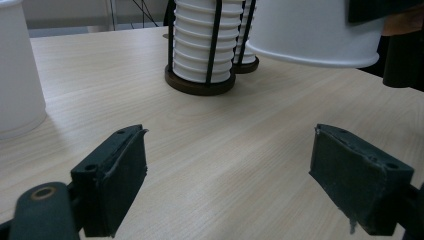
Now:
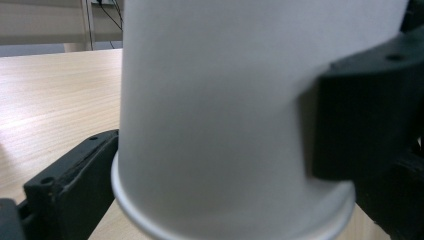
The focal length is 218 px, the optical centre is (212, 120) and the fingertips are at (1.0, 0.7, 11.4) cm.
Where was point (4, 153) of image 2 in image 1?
[53, 123]
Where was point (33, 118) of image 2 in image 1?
[73, 92]
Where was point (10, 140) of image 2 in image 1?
[57, 112]
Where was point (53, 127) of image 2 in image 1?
[92, 101]
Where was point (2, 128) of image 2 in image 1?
[49, 101]
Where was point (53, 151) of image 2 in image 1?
[94, 122]
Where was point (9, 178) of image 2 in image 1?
[60, 144]
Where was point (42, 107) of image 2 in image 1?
[80, 83]
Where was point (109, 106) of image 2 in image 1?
[140, 82]
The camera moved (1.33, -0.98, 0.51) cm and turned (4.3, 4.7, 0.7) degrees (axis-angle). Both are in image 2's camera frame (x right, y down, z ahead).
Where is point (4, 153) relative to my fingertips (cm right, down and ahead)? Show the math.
Match in image 1: (53, 123)
Lens distortion: small
Without the rotation = (53, 123) rotated by (-4.3, -4.7, -0.7) degrees = (23, 142)
Shift in x = 23 − 4 = 19 px
Pixels from centre = 23 − 212 = -189 px
Depth = (focal length × move right − pixels from centre × move ahead) / shift = (218 × 1.33 − (-189) × 0.51) / 19 = (289.94 − (-96.39)) / 19 = 386.33 / 19 = 20.3 cm
Right of the camera ≈ -19.6 cm
Down from the camera ≈ 3.1 cm
From the fingertips = (right, down, depth) − fingertips = (-19.6, 3.1, 20.3) − (1.0, 0.7, 11.4) = (-20.6, 2.4, 8.9) cm
Is that point where the fingertips would close? no
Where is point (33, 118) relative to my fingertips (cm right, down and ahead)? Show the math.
Match in image 1: (73, 92)
Lens distortion: small, but the shift is too small to rely on once the turn is undone
Estimated depth ≈ 24.5 cm
Right of the camera ≈ -20.4 cm
Down from the camera ≈ -0.2 cm
From the fingertips = (right, down, depth) − fingertips = (-20.4, -0.2, 24.5) − (1.0, 0.7, 11.4) = (-21.4, -0.9, 13.1) cm
Is that point where the fingertips would close? no
